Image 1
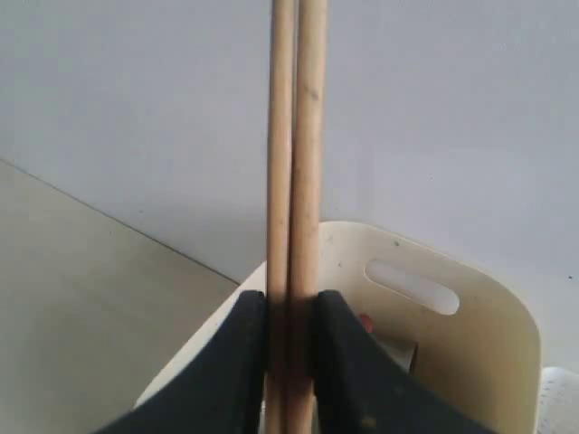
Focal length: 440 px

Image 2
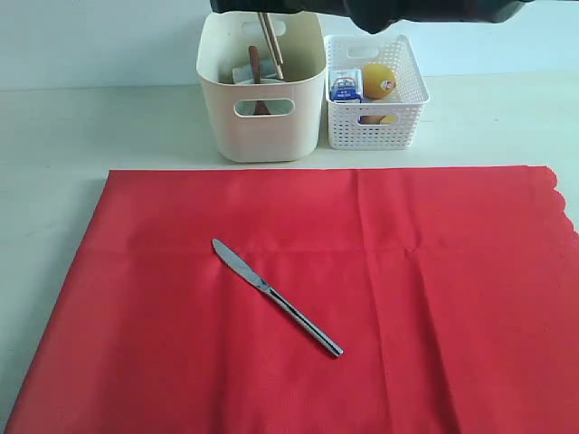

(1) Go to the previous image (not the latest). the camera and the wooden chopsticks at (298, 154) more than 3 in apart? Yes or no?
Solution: yes
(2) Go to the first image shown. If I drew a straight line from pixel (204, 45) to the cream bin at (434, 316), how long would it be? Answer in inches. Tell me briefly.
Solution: Close to 11.3 in.
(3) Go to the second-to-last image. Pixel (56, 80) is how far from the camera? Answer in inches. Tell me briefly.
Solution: Close to 19.6 in.
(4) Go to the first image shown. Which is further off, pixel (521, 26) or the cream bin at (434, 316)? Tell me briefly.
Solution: the cream bin at (434, 316)
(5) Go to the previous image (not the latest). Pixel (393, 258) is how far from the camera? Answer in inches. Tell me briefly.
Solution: I'd estimate 14.1 in.
